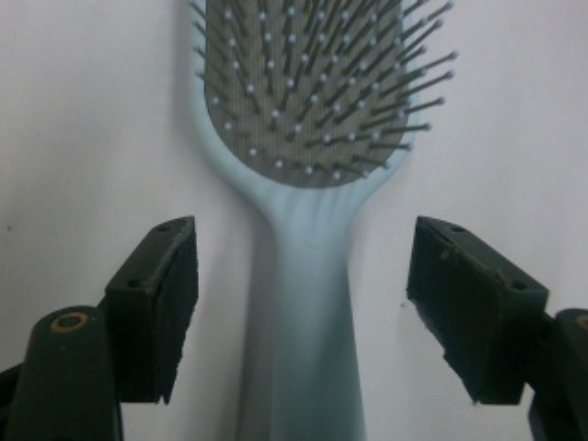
the spot at pixel x=451, y=171 camera range: 14.2 cm
farther from lens, the spot at pixel x=320, y=346 or the spot at pixel x=92, y=197: the spot at pixel x=92, y=197
the spot at pixel x=278, y=407 depth (from camera): 9.5 cm
